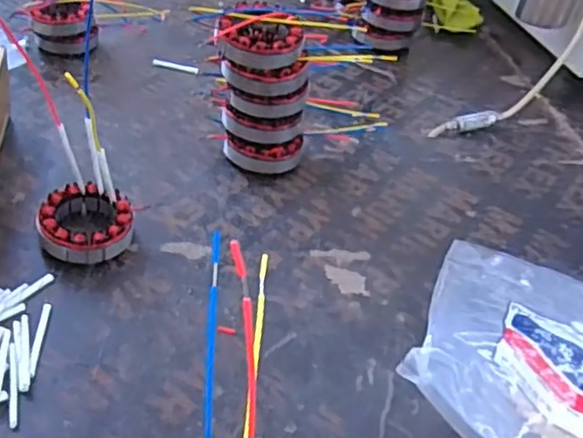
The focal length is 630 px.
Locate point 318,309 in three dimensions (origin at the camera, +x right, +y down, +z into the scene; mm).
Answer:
(18, 76, 563)

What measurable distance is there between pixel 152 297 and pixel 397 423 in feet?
0.697

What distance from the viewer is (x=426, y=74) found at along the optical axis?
92.3cm

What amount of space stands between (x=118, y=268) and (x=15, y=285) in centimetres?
9.1

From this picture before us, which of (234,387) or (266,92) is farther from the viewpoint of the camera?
(266,92)

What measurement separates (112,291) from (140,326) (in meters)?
0.044

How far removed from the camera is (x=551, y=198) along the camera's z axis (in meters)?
0.735

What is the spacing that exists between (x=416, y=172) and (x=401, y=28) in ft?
0.950

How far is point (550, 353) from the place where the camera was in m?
0.535

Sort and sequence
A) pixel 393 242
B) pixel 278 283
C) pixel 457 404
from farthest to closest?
1. pixel 393 242
2. pixel 278 283
3. pixel 457 404

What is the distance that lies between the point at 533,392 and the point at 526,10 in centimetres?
53.8

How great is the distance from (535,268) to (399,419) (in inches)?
8.65

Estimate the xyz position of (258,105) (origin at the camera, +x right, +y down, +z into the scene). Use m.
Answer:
(-0.038, -0.117, 0.646)

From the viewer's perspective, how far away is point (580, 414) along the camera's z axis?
1.652ft

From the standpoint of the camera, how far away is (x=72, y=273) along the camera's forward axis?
1.753 ft

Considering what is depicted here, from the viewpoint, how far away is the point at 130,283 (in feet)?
1.774

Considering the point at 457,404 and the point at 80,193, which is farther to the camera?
the point at 80,193

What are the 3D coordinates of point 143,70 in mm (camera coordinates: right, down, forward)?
(-201, -199, 811)

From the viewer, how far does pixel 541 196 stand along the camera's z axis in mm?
736

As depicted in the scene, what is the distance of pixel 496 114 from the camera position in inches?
31.79

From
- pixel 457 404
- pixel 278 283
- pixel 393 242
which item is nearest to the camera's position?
pixel 457 404

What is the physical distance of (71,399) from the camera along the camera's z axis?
451 millimetres

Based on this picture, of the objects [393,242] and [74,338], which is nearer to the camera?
[74,338]
